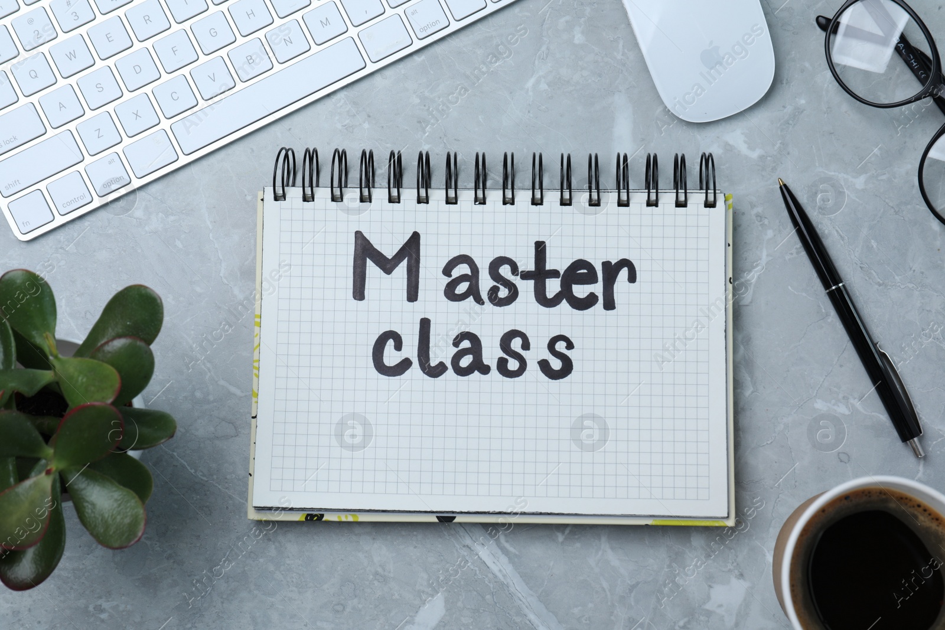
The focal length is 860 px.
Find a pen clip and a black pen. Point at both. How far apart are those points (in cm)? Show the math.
Pen clip: at (899, 384), depth ≈ 39.2 cm
Black pen: at (857, 330), depth ≈ 38.9 cm
Difference in the image plane ≈ 3.2 cm
Depth difference = 39.2 - 38.9 = 0.3 cm
Total distance = √(difference in the image plane² + depth difference²) = √(3.2² + 0.3²) = 3.2 cm
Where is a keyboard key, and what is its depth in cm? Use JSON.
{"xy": [267, 96], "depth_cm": 38.9}
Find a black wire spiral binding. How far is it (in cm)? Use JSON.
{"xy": [480, 176], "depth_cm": 39.0}
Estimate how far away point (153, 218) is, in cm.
39.6
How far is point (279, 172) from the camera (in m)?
0.400
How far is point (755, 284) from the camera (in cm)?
39.5
